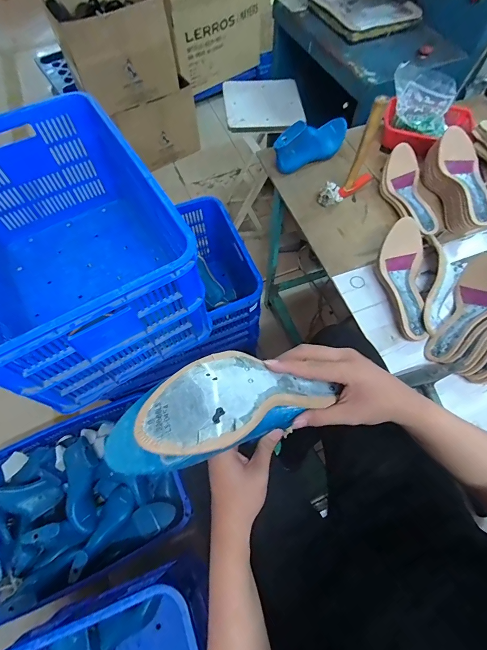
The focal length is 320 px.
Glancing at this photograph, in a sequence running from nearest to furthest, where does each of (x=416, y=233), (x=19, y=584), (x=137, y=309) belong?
(x=137, y=309), (x=416, y=233), (x=19, y=584)

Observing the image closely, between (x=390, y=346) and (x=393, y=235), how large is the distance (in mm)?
256

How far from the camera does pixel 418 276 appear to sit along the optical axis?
2.337 feet

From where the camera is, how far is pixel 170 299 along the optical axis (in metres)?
0.607

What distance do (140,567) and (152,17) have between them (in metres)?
2.333

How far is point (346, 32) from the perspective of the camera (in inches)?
41.70

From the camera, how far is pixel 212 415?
11.26 inches

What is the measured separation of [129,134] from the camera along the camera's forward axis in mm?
1798

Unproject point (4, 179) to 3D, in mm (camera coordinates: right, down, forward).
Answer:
(-624, -379, 844)

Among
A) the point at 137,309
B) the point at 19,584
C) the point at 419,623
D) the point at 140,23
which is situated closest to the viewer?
the point at 419,623

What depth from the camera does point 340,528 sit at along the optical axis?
0.419 metres

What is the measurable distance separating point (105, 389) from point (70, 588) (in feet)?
2.143

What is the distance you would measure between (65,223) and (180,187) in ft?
3.646

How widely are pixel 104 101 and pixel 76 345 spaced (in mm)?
1583

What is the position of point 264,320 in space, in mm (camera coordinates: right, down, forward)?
(101, -22, 1542)

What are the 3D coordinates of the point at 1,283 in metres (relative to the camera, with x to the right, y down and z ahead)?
(-0.606, -0.104, 0.809)

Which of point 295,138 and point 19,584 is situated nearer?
point 295,138

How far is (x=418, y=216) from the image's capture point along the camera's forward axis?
755 mm

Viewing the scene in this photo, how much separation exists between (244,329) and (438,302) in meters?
0.555

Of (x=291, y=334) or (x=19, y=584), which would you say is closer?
(x=19, y=584)

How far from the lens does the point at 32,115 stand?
0.782 meters

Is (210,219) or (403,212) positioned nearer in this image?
(403,212)

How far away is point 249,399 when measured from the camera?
299mm
